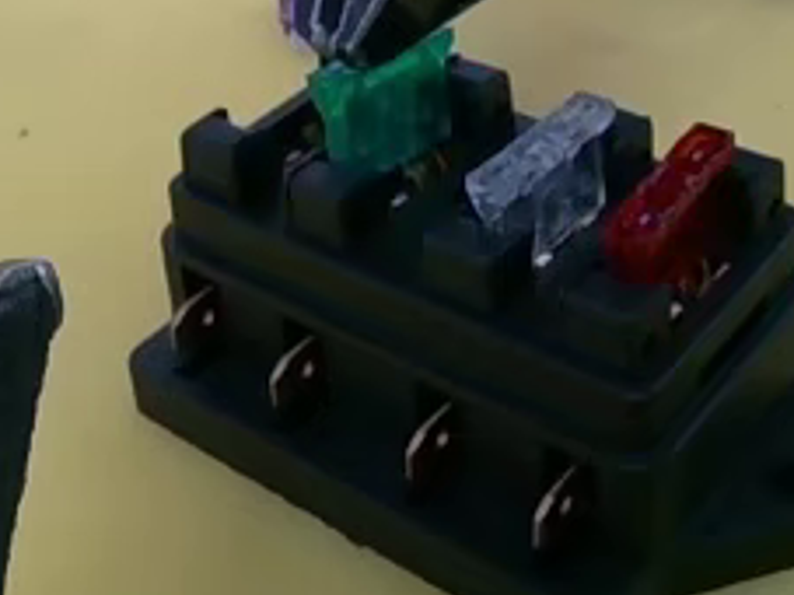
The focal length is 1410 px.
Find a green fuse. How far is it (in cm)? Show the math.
Pixel: (386, 103)
Opposite edges: (324, 129), (444, 91)
Size in pixels = sqrt((444 - 324)**2 + (129 - 91)**2) = 126 px
Real size ~ 1.3 cm
Depth = focal length * real size / size in pixels = 1410 * 1.3 / 126 = 14.5 cm
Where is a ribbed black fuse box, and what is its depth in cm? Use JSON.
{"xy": [487, 351], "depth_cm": 13.0}
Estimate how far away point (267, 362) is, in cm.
15.3
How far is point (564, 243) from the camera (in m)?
0.13
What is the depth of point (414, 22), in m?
0.14
